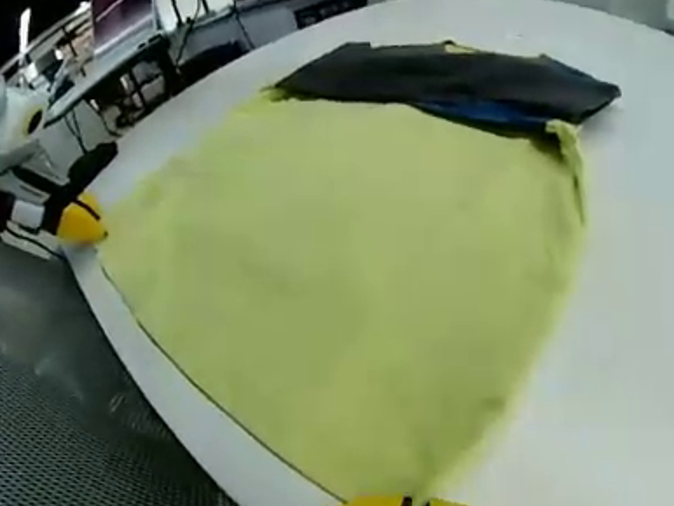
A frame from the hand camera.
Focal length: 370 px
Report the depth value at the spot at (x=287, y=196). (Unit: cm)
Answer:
24 centimetres
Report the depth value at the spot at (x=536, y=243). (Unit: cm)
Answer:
16 centimetres
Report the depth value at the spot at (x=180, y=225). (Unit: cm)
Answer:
26 centimetres
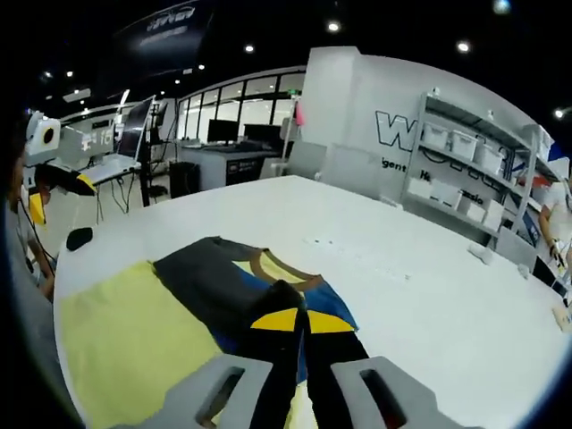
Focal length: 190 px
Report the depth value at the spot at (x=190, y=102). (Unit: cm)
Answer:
476 centimetres
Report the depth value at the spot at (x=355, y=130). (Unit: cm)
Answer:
230 centimetres
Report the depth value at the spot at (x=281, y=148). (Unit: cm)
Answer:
261 centimetres
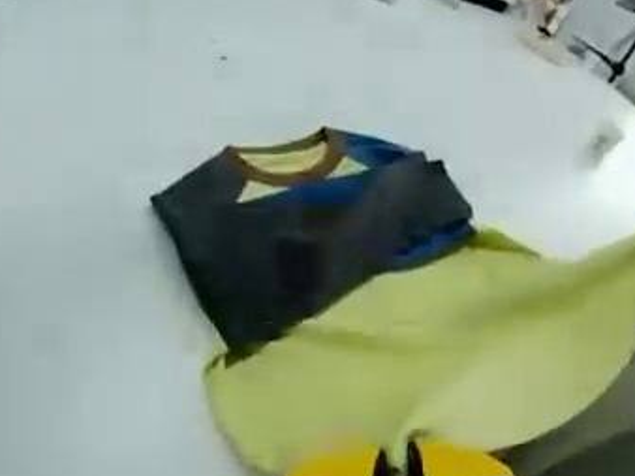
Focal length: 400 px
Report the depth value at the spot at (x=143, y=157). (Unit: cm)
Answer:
38 centimetres
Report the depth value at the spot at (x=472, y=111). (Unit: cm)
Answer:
64 centimetres
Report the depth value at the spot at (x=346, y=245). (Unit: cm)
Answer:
34 centimetres
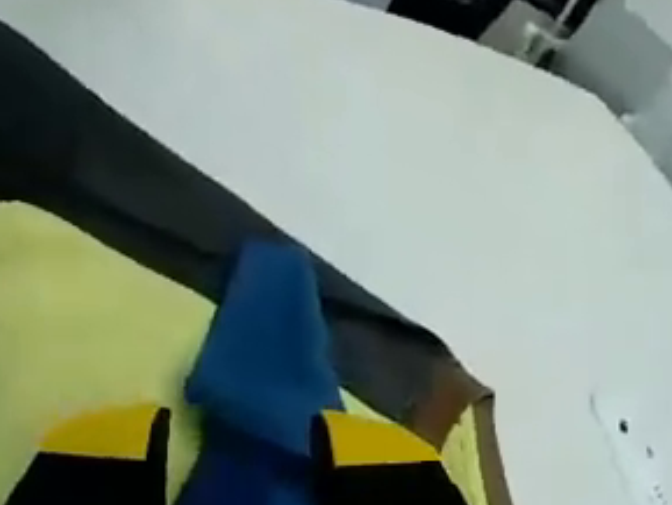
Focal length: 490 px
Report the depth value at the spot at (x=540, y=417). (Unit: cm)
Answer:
23 centimetres
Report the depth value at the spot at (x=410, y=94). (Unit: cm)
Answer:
40 centimetres
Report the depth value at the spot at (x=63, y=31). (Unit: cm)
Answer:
25 centimetres
